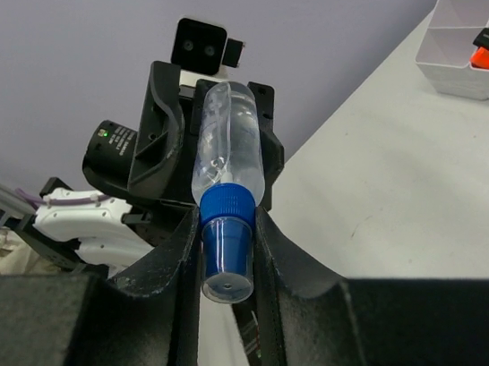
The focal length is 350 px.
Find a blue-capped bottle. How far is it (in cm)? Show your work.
Position in the image: (228, 184)
Opposite edges: (193, 192), (263, 192)
Apparent size = 263 - 193 = 70 px
Actual size ~ 3.0 cm
Distance from the camera = focal length * actual size / apparent size = 350 * 3.0 / 70 = 15.0 cm
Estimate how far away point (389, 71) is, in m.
0.672
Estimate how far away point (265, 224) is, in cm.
12.0
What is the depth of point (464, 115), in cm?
49.6
